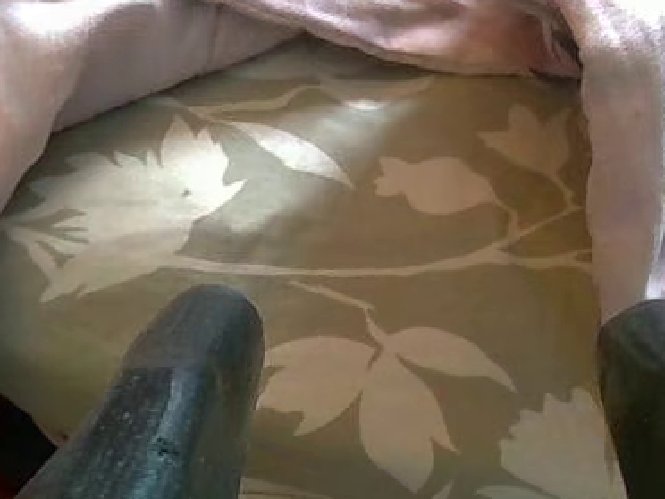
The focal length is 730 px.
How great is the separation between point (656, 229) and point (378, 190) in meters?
0.11

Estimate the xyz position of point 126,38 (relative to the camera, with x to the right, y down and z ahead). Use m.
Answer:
(-0.074, -0.076, 0.268)

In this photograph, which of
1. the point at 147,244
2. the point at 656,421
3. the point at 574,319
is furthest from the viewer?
the point at 147,244

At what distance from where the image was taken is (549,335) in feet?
0.75

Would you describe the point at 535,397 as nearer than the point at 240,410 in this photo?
No

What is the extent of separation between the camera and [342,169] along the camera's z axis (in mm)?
270

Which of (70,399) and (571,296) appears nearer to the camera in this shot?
(571,296)

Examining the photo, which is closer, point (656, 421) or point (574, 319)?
point (656, 421)

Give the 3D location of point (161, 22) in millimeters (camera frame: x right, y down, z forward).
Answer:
(-61, -82, 269)

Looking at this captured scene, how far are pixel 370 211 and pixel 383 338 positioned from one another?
0.05m

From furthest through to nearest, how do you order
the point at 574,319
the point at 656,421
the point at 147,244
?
1. the point at 147,244
2. the point at 574,319
3. the point at 656,421

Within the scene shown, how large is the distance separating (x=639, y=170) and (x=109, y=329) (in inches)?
7.72

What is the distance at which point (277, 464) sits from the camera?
0.916 feet

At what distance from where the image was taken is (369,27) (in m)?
0.28

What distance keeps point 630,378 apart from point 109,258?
22.0cm

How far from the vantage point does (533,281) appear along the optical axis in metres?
0.23

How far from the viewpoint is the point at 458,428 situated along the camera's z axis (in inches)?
9.46

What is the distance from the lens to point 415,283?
0.25 meters

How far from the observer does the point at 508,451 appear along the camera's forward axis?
0.23 meters

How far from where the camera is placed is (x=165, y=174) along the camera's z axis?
27.7 centimetres

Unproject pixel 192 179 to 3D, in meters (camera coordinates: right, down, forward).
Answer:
(-0.052, -0.026, 0.275)

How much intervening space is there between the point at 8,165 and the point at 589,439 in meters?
0.22

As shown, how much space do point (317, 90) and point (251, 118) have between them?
2.9 cm
